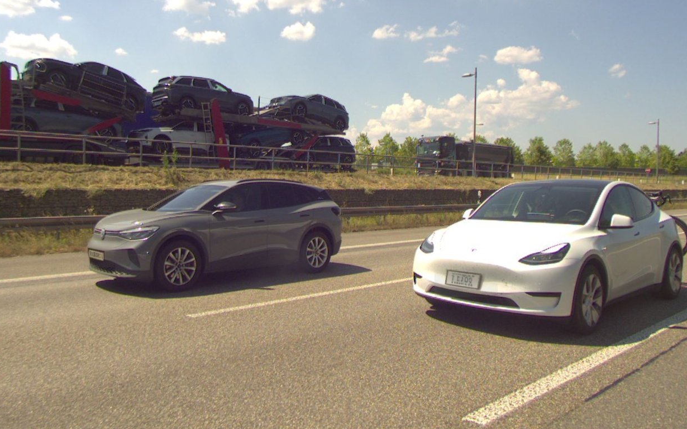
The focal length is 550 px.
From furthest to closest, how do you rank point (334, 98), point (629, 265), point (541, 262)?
point (334, 98) > point (629, 265) > point (541, 262)

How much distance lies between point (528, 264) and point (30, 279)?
7.16 meters

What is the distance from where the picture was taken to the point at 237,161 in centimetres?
2430

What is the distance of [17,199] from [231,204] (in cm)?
915

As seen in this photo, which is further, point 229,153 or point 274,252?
point 229,153

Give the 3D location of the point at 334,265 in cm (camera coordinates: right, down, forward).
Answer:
(-18, 87, 1006)

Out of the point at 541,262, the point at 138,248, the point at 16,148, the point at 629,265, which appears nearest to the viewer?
the point at 541,262

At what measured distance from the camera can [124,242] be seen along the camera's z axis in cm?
802

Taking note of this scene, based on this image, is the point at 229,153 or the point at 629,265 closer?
the point at 629,265

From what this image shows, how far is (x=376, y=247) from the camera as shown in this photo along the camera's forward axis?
13.5 m

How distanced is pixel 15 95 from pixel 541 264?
17.8m

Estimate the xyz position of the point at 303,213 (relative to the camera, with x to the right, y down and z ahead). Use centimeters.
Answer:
(-71, -1, 951)

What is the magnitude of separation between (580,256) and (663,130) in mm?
61763

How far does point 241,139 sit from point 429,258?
1901cm

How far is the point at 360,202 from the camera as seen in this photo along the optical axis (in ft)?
78.7

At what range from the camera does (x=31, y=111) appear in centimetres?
1797

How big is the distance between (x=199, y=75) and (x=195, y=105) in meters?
1.39

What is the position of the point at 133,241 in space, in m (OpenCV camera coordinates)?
(-3.07, 0.39, 7.86)

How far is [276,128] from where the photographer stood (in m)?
25.9

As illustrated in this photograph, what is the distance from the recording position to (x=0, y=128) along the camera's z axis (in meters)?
15.1

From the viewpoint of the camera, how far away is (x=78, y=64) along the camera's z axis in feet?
61.7

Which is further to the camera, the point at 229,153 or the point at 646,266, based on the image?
the point at 229,153

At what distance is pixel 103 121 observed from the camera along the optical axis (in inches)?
765
